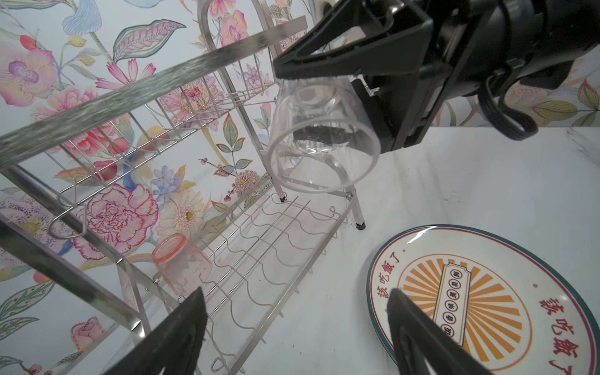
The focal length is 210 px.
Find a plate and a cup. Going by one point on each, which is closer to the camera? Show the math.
Plate: at (501, 302), depth ~ 23.8 cm
Cup: at (184, 266), depth ~ 35.1 cm
Compare the depths: 23.8 < 35.1
Closer: plate
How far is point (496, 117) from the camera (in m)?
0.14
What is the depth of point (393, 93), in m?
0.14
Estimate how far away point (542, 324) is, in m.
0.22
